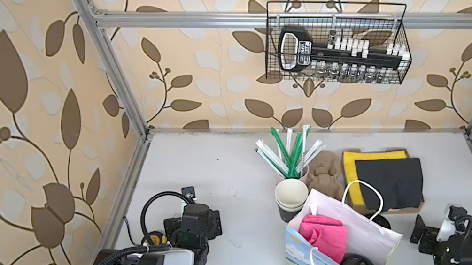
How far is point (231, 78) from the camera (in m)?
1.098
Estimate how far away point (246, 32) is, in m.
0.970
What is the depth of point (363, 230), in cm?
75.6
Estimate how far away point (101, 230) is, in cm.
102.7
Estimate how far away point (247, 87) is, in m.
1.123
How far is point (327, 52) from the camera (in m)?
0.845
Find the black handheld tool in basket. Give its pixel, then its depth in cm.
(297, 52), 86.0 cm
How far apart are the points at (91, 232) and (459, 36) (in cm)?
118.9
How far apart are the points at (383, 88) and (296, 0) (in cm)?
41.2
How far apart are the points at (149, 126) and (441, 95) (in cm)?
102.3
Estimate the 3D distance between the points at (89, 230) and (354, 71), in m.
0.847
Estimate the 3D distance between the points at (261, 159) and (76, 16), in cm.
61.2
